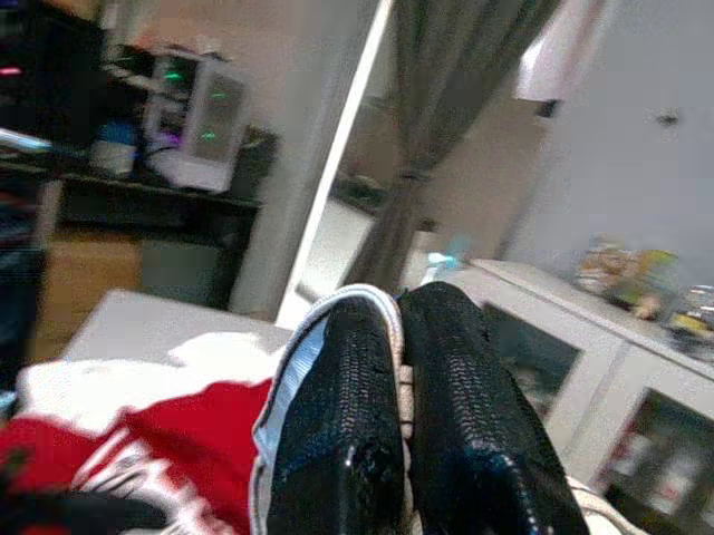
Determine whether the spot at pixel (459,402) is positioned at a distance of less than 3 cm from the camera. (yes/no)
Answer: no
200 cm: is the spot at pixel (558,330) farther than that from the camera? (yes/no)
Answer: no
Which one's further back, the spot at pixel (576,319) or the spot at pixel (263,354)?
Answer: the spot at pixel (576,319)
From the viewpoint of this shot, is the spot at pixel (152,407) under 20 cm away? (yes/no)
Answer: no
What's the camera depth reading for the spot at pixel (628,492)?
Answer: 95.9 cm
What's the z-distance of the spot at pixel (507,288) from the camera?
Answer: 106.1 cm
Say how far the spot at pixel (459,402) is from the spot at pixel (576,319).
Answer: 102.1 cm
